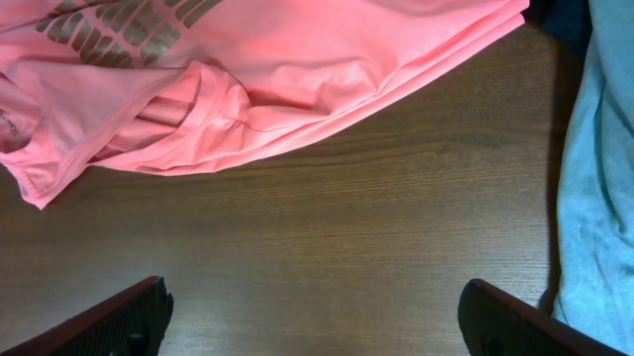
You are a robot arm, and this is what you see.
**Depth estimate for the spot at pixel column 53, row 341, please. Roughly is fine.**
Roughly 6 centimetres.

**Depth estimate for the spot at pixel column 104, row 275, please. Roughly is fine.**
Roughly 41 centimetres.

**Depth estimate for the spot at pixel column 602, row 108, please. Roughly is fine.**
Roughly 24 centimetres.

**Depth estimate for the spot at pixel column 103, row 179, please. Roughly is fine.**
Roughly 39 centimetres.

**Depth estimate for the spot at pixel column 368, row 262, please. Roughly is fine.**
Roughly 32 centimetres.

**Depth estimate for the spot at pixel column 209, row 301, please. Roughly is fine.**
Roughly 37 centimetres.

